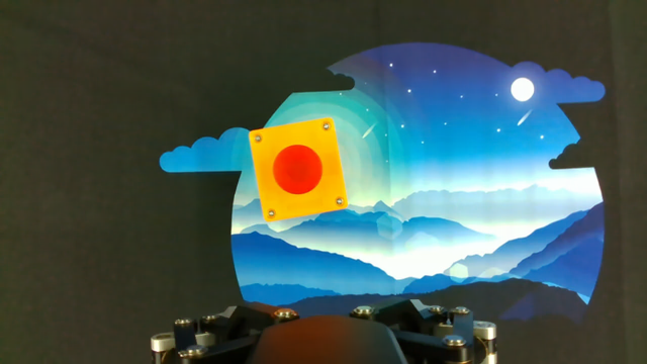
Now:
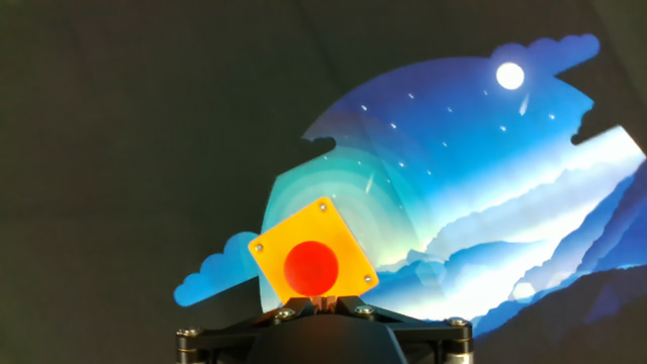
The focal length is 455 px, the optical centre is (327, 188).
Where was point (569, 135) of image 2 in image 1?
[549, 158]
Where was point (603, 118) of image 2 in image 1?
[582, 155]
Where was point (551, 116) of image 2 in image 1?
[540, 136]
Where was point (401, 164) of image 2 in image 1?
[402, 125]
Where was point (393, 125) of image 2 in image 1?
[409, 90]
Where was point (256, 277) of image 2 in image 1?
[239, 171]
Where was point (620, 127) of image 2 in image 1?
[592, 169]
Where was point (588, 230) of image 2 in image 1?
[532, 242]
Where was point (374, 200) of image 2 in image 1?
[366, 147]
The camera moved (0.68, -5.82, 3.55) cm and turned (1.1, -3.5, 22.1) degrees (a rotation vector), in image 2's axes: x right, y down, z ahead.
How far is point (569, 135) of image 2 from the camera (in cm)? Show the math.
Same point in image 1: (549, 158)
Lens distortion: small
With the camera's turn undone = (549, 158) rotated by (-1.1, 3.5, -22.1) degrees = (556, 77)
Disparity in y = 77 - 135 = -58 px
Pixels from centre = 77 - 188 = -111 px
Depth = (focal length · move down - pixels from centre · move ahead) / disparity = (455 · (-5.82) - (-111) · 3.55) / (-58) = (-2648.1 - (-394.05)) / (-58) = -2254.05 / (-58) = 38.9 cm
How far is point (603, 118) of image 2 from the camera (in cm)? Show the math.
Same point in image 1: (582, 155)
Lens distortion: small
With the camera's turn undone = (582, 155) rotated by (-1.1, 3.5, -22.1) degrees = (587, 61)
Disparity in y = 61 - 118 = -57 px
Pixels from centre = 61 - 188 = -127 px
Depth = (focal length · move down - pixels from centre · move ahead) / disparity = (455 · (-5.82) - (-127) · 3.55) / (-57) = (-2648.1 - (-450.85)) / (-57) = -2197.25 / (-57) = 38.5 cm
